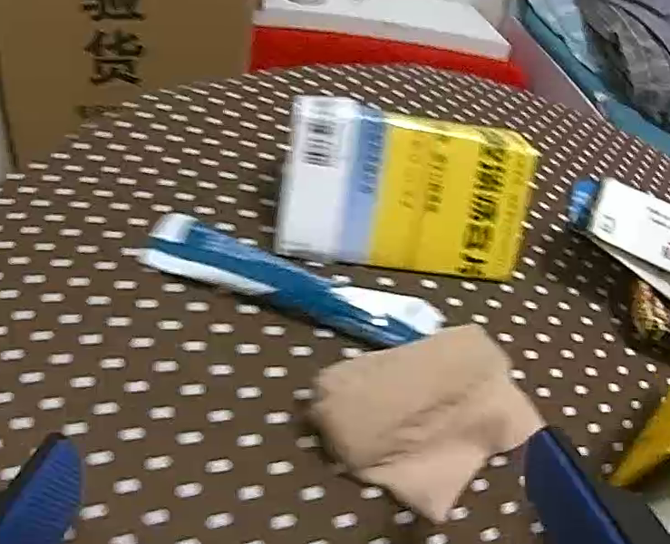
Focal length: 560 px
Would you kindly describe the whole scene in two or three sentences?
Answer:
Several small items, including a folded beige cloth, a narrow blue-and-white packet and a mostly yellow box, rest on a dark brown surface patterned with white spots. More packages are partly visible at the right edge, and dark blue gripper tips show in the lower corners. Behind the surface are a brown cardboard box with dark printed characters, a red and white object and some fabric.
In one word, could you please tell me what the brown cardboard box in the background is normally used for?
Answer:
Packaging
Guess how far the point located at (661, 316) is from the lens. Use inches. Answer in a sentence.
Answer:
The point located at (661, 316) sits 8.1 inches from the camera.
please estimate depth for the yellow-white box located at (404, 202)
Use inches. Answer in a sentence.
Answer:
The estimated depth of the yellow-white box located at (404, 202) from the camera is 8.1 inches.
What's the depth to the blue-white tube located at (286, 289)? Use inches. Answer in a sentence.
Answer:
The distance from the camera to the blue-white tube located at (286, 289) is 7.2 inches.
Estimate how far from the lens the point located at (385, 38) is. Use inches. Answer in a sentence.
Answer:
Relative to the camera, the point located at (385, 38) sits at a depth of 49.9 inches.
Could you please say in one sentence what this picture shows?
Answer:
A folded beige cloth, a slim blue-and-white packet and a yellow, blue and white box lie on a brown surface with white spots.
